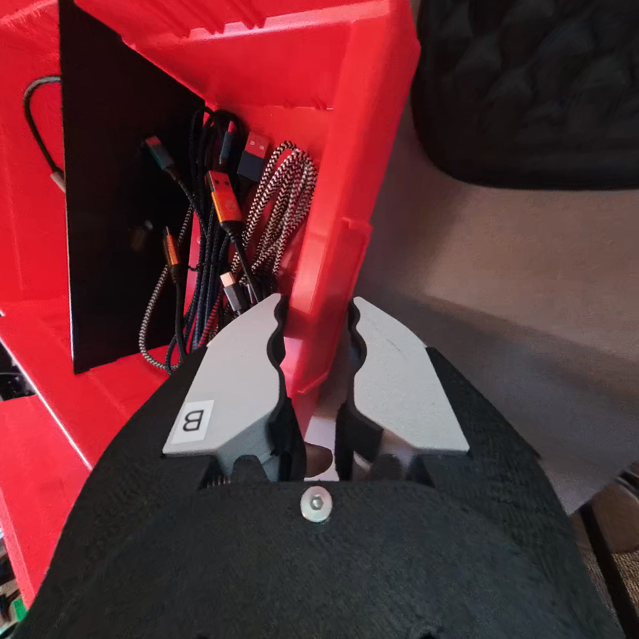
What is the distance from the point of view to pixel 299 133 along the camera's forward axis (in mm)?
147

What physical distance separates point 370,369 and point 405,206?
0.09 m

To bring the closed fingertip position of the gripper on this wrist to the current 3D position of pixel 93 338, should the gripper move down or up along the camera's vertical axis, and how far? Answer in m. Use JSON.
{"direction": "down", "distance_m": 0.022}

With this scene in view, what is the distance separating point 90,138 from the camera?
0.14m

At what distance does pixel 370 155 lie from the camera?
0.10 meters

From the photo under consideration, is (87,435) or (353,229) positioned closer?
(353,229)

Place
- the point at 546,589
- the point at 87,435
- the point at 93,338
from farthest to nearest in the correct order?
the point at 93,338
the point at 87,435
the point at 546,589

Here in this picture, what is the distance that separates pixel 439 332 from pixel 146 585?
130 millimetres

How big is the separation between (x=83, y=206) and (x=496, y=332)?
219 mm

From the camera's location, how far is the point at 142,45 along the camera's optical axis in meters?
0.13

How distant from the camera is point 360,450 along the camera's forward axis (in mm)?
75

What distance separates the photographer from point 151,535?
4.5 centimetres

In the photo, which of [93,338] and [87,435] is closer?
[87,435]

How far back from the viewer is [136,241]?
0.17 meters

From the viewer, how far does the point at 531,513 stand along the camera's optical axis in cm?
5.1

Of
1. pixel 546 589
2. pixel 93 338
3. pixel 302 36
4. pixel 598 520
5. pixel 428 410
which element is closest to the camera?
pixel 546 589

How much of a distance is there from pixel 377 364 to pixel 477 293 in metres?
0.07

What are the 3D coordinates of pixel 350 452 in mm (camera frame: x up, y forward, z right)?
(-81, 162, 19)

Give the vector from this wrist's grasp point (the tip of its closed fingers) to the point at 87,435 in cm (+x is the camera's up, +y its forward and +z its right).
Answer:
(-7.5, 0.9, -13.1)

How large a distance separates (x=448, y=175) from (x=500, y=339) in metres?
0.08

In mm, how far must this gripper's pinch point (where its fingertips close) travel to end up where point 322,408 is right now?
77

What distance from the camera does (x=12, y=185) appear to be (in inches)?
8.38

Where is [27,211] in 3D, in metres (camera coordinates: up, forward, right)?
(0.091, 0.225, -0.245)

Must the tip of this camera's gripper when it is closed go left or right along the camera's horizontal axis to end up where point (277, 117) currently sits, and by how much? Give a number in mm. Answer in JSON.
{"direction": "left", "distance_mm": 23}

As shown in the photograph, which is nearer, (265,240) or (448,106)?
(448,106)

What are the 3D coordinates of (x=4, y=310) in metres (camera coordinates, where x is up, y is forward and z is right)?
(0.008, 0.224, -0.263)

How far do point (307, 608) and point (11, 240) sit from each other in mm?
333
